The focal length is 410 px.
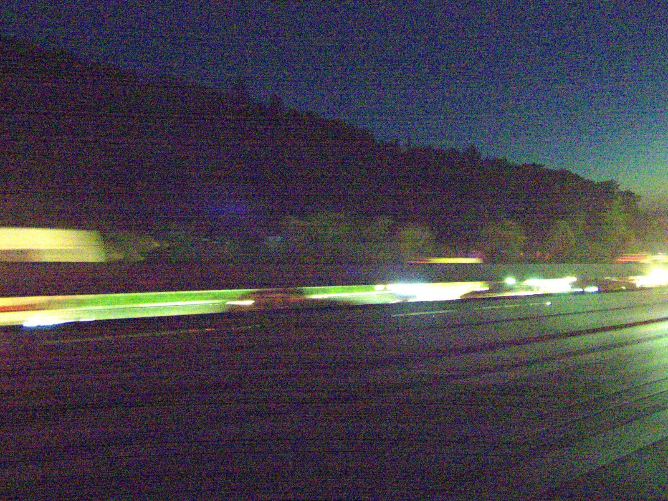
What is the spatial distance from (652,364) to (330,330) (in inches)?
215

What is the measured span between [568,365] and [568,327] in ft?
1.19

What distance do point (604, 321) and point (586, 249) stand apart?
183 ft

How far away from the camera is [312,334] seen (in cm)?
263

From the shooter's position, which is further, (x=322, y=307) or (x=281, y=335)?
(x=322, y=307)

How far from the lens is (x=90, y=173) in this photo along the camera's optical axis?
72729mm

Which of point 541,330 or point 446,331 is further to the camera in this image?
point 541,330

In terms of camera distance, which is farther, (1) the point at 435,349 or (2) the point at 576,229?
(2) the point at 576,229

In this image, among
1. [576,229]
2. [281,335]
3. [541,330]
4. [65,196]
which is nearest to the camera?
[281,335]

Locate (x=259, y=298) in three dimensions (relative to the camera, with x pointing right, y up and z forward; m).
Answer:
(-0.47, -0.29, 2.60)

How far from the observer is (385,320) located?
2.95 metres

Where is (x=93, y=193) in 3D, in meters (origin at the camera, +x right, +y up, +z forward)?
(-42.83, 9.66, 72.64)

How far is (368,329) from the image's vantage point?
288 centimetres

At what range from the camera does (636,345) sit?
4892 millimetres

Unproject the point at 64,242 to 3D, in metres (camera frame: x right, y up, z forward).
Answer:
(-8.04, 0.22, 12.10)

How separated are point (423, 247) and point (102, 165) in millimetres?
67065

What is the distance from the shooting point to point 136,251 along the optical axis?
75.4ft

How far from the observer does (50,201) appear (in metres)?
67.4

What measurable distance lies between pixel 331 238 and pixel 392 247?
7.25 metres

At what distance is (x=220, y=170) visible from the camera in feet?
252

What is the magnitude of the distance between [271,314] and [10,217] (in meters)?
77.1

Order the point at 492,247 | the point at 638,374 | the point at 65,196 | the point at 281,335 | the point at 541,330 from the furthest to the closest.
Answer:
the point at 65,196, the point at 492,247, the point at 638,374, the point at 541,330, the point at 281,335

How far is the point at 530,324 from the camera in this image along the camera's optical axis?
3879 mm
